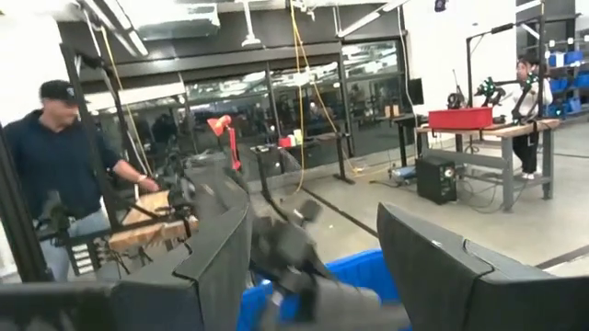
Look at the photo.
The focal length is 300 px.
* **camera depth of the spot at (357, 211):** 3.75 meters
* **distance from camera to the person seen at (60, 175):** 1.71 meters
